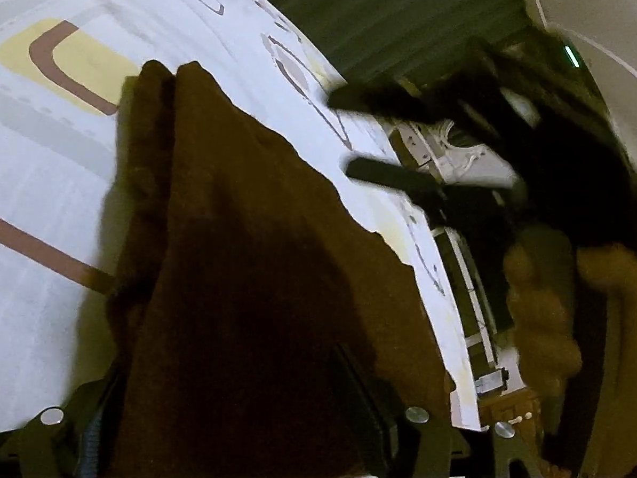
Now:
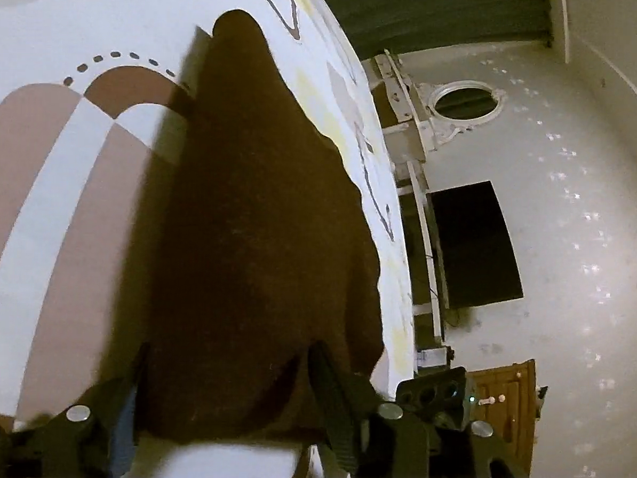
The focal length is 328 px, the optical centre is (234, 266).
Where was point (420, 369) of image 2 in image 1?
[480, 395]
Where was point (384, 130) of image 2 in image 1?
hidden
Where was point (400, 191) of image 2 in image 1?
[434, 236]
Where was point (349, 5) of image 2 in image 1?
[349, 57]
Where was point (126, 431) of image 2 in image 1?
on the gripper
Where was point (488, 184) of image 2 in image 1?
hidden
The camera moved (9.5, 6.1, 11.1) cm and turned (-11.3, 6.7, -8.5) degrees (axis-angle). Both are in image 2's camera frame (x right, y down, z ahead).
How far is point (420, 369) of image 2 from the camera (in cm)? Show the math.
Match in image 1: (480, 395)
Lens distortion: too large to triangulate
Depth ~ 156.7 cm
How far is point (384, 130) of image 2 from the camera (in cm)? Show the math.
Match in image 1: hidden, so can't triangulate
Depth ~ 207.7 cm
